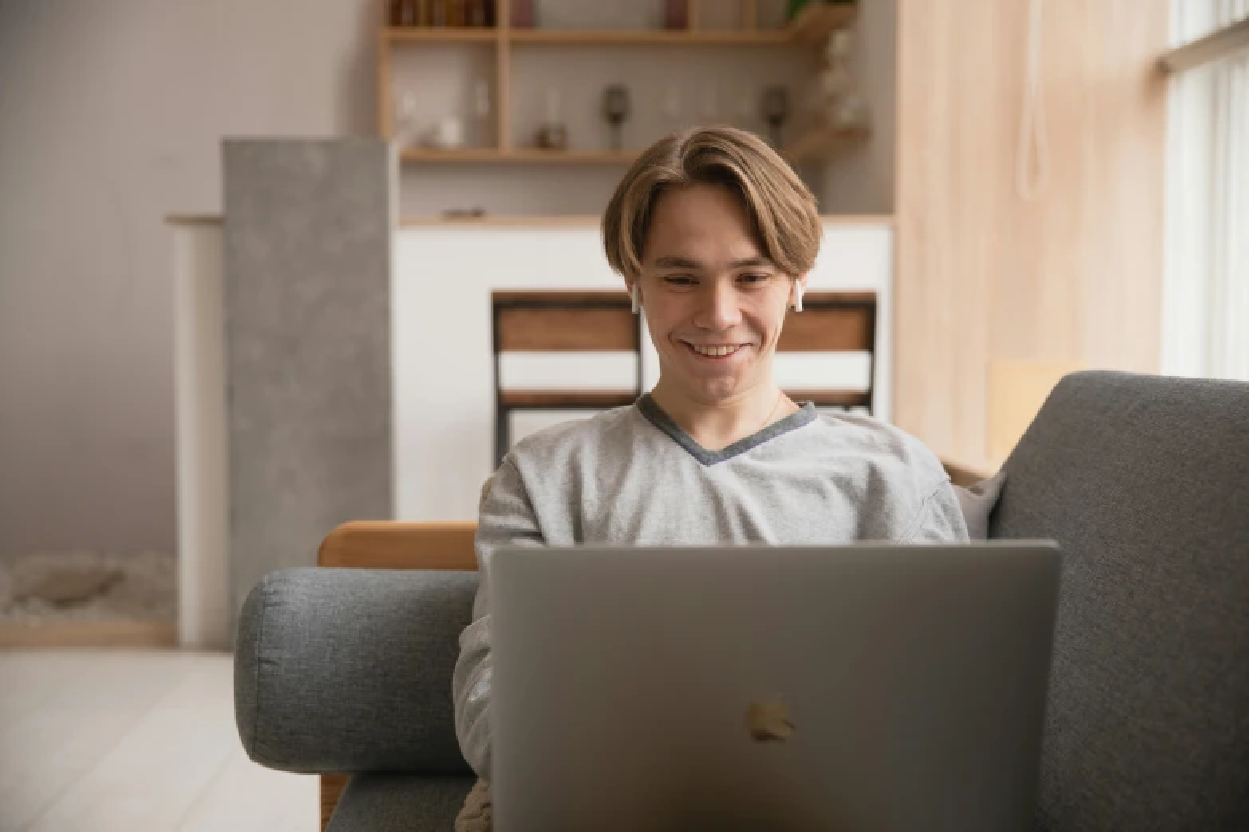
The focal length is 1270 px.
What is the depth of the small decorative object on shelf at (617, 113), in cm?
530.9
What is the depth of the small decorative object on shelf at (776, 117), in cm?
528.5
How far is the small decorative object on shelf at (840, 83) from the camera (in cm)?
441.0
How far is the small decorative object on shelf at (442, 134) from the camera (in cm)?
527.3
